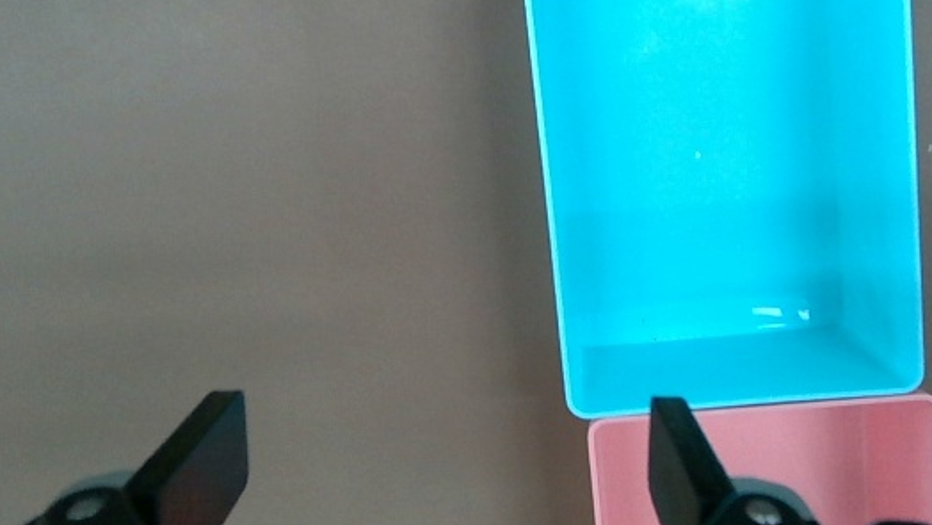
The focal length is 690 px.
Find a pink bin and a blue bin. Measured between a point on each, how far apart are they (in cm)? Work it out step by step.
Pink bin: at (863, 460), depth ≈ 56.7 cm
Blue bin: at (726, 64), depth ≈ 54.2 cm
Gap across the image ≈ 34.7 cm
Depth gap = 56.7 − 54.2 = 2.5 cm
Total distance = √(gap across the image² + depth gap²) = √(34.7² + 2.5²) = 34.8 cm
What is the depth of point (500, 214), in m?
0.565
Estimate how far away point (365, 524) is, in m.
0.602
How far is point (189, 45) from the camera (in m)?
0.564
